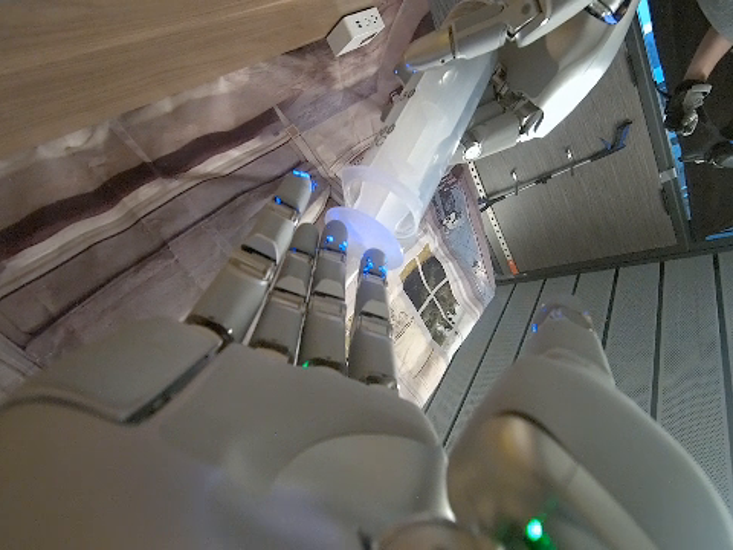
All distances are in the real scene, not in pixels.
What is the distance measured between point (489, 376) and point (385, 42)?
4.902 ft

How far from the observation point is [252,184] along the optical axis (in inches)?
24.64

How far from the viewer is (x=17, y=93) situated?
347 mm

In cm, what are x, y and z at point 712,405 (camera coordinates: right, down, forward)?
(119.4, 41.9, 119.6)

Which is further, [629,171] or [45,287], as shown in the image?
[629,171]

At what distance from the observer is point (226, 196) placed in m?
0.577

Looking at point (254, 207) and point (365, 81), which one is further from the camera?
point (365, 81)

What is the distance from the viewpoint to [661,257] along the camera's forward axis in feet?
6.003

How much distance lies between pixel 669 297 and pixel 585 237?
496 mm

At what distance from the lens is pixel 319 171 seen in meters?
0.767

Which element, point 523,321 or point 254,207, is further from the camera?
point 523,321

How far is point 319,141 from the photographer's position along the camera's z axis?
788 millimetres

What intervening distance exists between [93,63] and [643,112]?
1943 mm

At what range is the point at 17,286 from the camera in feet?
1.264

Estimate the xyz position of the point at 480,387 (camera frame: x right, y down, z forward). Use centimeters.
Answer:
(58.6, 53.9, 175.9)

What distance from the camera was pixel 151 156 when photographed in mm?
524

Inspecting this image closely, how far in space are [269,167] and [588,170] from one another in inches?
69.36

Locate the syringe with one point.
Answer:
[420,145]
